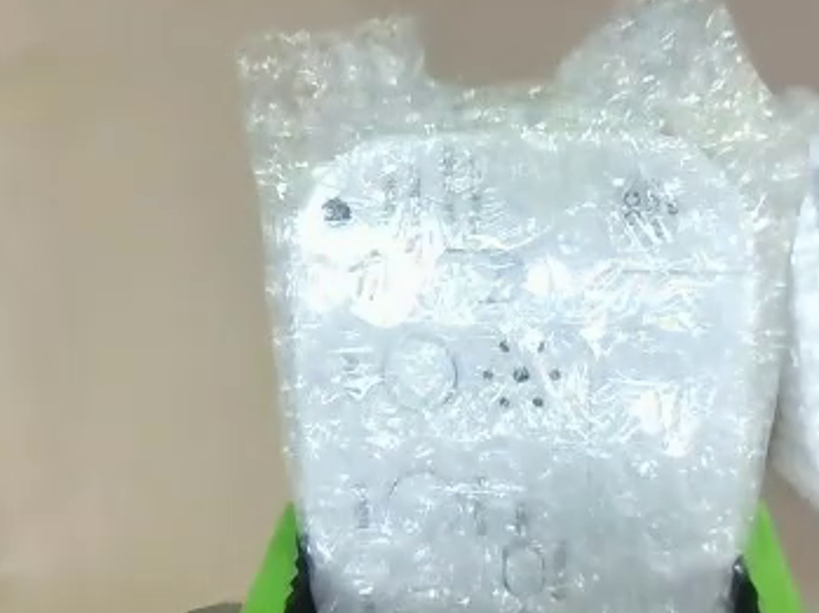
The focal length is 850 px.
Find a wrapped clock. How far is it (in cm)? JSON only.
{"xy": [505, 414], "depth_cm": 11.7}
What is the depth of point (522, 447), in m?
0.118
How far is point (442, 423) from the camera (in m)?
0.118
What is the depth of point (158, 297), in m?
0.429
